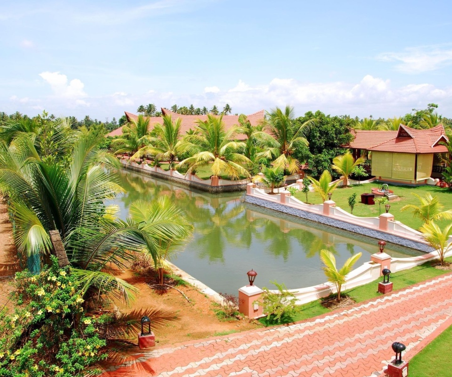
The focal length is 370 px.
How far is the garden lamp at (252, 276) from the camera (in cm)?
673.8
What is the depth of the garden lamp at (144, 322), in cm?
538.3
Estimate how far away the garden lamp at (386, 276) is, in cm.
777.1
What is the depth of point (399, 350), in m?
4.445
